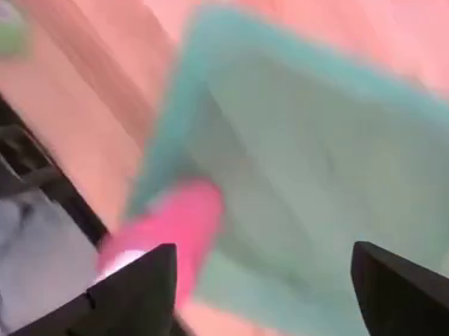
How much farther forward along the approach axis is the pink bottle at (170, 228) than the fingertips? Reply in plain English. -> Something like 94 mm.
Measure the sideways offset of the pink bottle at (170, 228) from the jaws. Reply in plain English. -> About 46 mm to the left.
